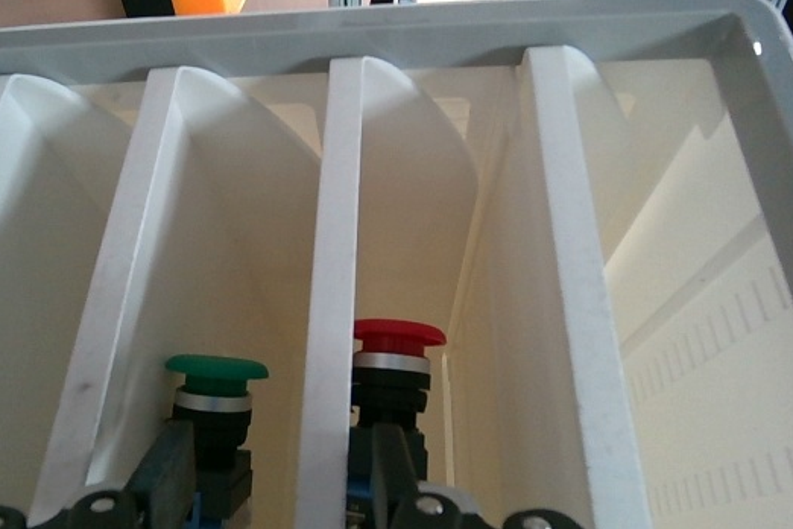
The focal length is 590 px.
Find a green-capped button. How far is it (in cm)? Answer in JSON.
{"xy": [211, 376], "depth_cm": 21.0}
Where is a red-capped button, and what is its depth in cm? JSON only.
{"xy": [383, 335], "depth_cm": 21.4}
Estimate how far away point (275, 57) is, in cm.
21.4
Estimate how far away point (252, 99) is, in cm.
22.9
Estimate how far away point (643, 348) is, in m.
0.26
